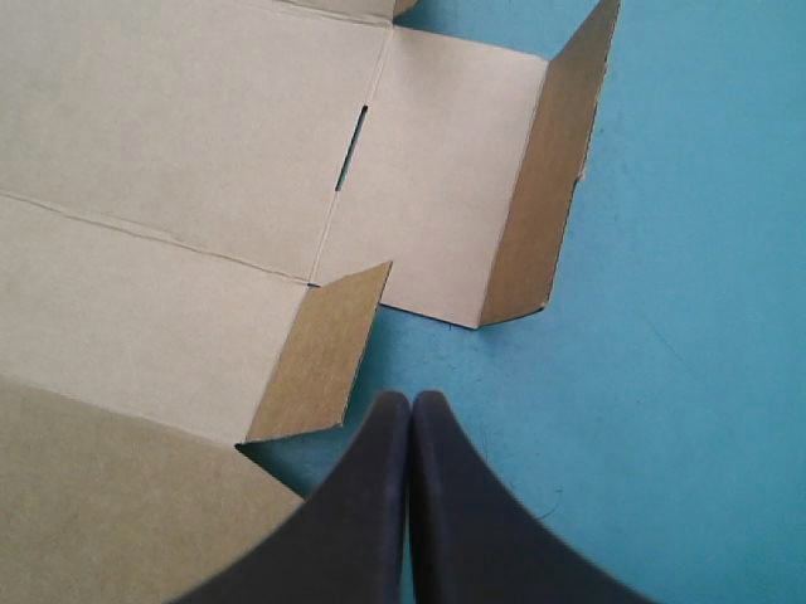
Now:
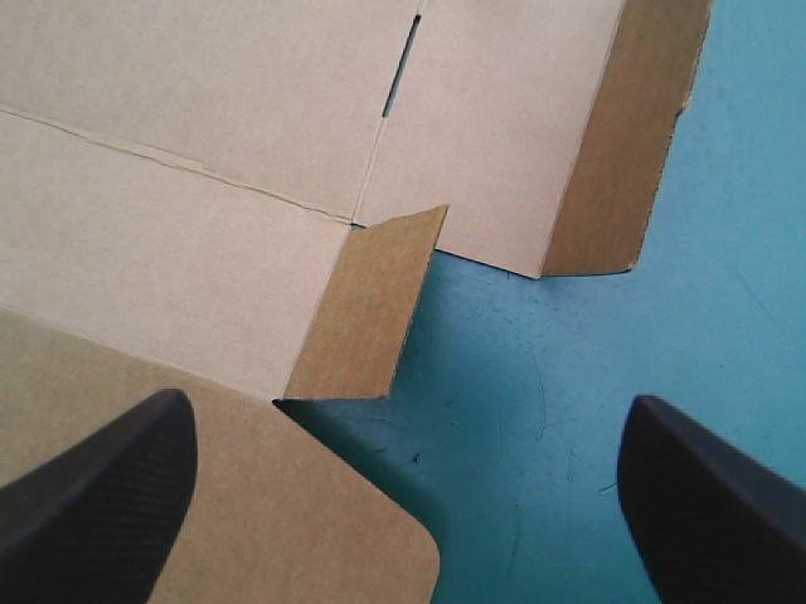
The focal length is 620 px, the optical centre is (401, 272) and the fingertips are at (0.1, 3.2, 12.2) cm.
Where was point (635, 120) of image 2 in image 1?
[546, 189]
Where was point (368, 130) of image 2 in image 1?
[323, 202]
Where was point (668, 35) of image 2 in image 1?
[569, 119]
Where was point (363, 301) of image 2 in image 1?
[319, 348]
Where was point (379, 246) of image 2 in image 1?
[333, 300]
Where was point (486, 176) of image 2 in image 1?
[428, 241]
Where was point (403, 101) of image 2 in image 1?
[353, 177]
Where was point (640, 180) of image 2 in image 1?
[549, 236]
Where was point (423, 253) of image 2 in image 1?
[372, 302]
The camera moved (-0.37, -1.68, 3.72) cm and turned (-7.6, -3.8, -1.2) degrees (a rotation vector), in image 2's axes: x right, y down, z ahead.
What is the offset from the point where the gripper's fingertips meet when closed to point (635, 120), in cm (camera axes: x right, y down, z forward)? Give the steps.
In image 1: (546, 189)
Lens distortion: small
Corrected for the turn = (546, 189) rotated by (7.6, 3.8, 1.2) degrees = (597, 105)
Disparity in x = 597 - 635 = -38 px
Pixels from centre = 597 - 401 = 196 px
Depth = (focal length * move right - pixels from centre * move ahead) / disparity = (620 * (-0.37) - 196 * 3.72) / (-38) = (-229.4 - 729.12) / (-38) = -958.52 / (-38) = 25.2 cm
Right of the camera = (x - centre x) * depth / focal length = (635 - 401) * 25.2 / 620 = 9.5 cm
Down from the camera = (y - centre y) * depth / focal length = (120 - 272) * 25.2 / 620 = -6.2 cm
Offset = (right, down, depth) - fingertips = (9.5, -6.2, 25.2) - (0.1, 3.2, 12.2) = (9.4, -9.4, 13.0) cm
Is that point where the fingertips would close? no
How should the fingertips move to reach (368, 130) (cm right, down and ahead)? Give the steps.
In image 1: (323, 202)
Lens distortion: small, but the shift is too small to rely on once the turn is undone
Depth by eye ~ 33.7 cm
Right of the camera = (x - centre x) * depth / focal length = (368 - 401) * 33.7 / 620 = -1.8 cm
Down from the camera = (y - centre y) * depth / focal length = (130 - 272) * 33.7 / 620 = -7.7 cm
Offset = (right, down, depth) - fingertips = (-1.8, -7.7, 33.7) - (0.1, 3.2, 12.2) = (-1.9, -10.9, 21.5) cm
Is that point where the fingertips would close? no
